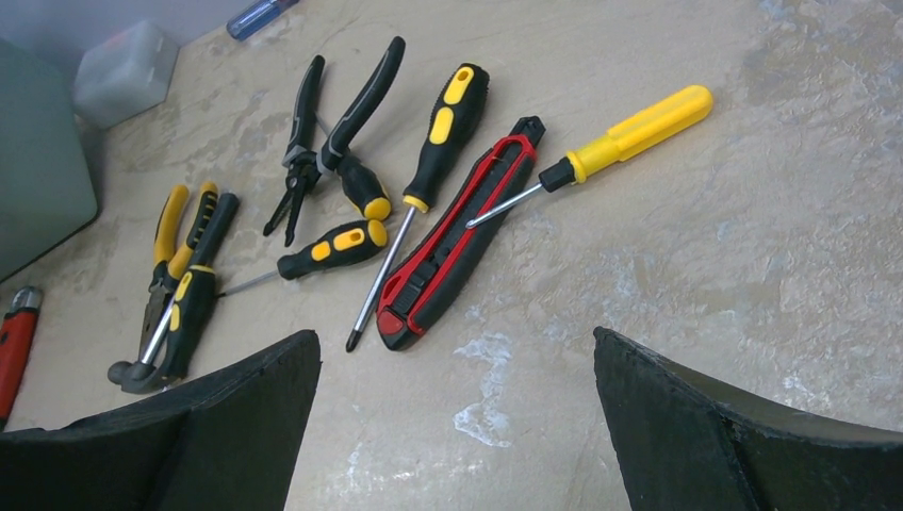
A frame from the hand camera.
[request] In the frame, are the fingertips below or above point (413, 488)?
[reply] Above
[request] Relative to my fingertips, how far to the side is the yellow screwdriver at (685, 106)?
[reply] Right by 12 centimetres
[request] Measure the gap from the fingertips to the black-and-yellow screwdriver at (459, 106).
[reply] About 19 centimetres
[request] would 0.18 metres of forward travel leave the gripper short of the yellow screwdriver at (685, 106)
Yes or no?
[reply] No
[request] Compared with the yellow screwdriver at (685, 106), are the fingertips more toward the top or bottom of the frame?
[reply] Bottom
